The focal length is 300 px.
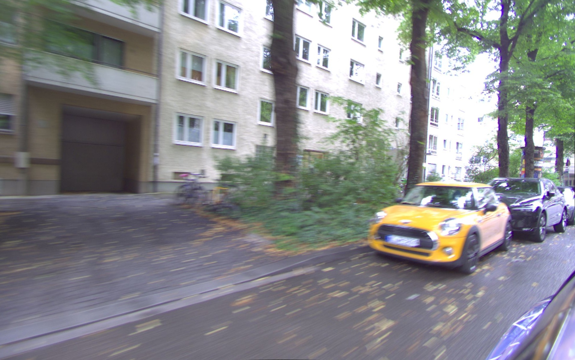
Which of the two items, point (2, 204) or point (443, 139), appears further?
point (443, 139)

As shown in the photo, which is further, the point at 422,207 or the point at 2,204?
the point at 2,204

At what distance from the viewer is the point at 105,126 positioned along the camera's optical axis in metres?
14.4

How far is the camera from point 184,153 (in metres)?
13.6

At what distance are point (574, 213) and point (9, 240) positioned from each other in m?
16.6

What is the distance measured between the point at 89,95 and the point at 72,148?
12.5 ft

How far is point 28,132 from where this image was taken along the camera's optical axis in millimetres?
10177

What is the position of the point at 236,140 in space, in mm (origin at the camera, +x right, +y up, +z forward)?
(-2420, 1791, 15248)

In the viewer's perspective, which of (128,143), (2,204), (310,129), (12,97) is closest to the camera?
(2,204)

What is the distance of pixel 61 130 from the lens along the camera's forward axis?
13310 millimetres

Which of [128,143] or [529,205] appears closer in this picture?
[529,205]

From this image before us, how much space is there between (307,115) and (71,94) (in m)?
11.8

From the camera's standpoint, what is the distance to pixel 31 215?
713 cm

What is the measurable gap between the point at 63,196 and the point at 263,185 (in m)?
7.57

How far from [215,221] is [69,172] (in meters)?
10.4

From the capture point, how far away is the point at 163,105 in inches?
507

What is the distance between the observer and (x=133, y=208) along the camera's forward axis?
890cm

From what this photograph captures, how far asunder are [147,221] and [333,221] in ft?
14.6

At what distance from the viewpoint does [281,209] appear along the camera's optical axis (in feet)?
20.1

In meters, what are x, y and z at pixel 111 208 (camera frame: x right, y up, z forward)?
(-5.06, -0.89, 8.74)

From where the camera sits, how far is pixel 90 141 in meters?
14.1

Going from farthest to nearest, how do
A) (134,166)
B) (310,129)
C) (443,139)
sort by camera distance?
1. (443,139)
2. (310,129)
3. (134,166)

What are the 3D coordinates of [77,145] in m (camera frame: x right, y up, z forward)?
(-9.55, 1.38, 13.78)
